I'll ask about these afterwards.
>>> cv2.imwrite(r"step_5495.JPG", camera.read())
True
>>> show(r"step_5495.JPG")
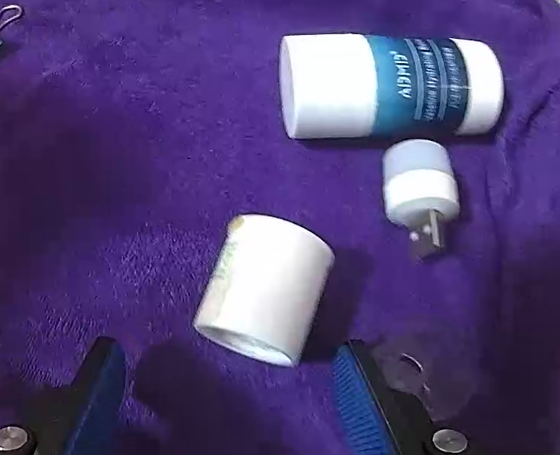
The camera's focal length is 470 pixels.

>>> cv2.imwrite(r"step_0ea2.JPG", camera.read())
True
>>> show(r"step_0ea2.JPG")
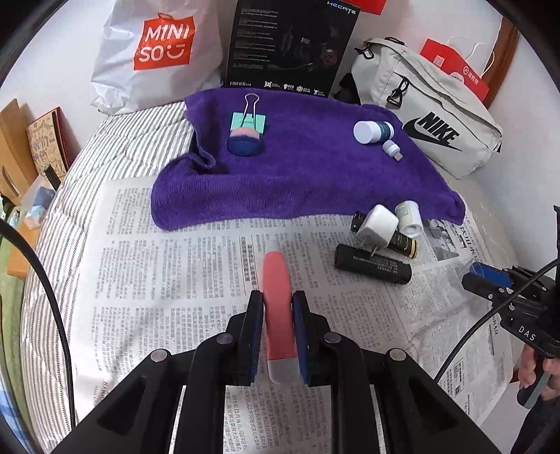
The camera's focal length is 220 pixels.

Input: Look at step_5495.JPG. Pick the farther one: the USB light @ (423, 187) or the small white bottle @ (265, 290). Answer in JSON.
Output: {"value": "USB light"}
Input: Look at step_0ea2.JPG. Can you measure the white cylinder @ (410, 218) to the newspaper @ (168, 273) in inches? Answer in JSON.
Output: {"value_in": 9.1}
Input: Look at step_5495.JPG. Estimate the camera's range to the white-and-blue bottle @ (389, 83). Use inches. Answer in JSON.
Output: {"value_in": 5.6}
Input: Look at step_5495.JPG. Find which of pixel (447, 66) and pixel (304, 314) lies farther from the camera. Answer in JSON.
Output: {"value": "pixel (447, 66)"}
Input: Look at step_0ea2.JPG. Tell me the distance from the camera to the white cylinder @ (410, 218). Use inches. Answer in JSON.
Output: {"value_in": 7.6}
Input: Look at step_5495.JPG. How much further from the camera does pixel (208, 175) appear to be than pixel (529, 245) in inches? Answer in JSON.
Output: {"value_in": 0.9}
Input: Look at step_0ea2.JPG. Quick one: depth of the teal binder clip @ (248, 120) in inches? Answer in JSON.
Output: {"value_in": 9.3}
